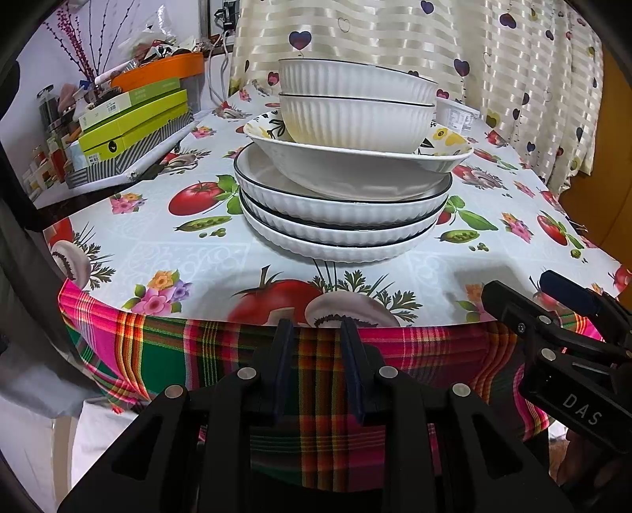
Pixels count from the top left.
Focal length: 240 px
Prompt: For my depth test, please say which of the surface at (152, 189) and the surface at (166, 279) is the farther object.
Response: The surface at (152, 189)

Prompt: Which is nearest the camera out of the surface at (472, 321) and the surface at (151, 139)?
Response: The surface at (472, 321)

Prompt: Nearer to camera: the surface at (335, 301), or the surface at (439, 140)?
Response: The surface at (335, 301)

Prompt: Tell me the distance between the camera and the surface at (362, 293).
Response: 16.0cm

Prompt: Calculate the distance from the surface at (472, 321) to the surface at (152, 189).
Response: 37.8cm

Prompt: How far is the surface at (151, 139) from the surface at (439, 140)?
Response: 52.8cm

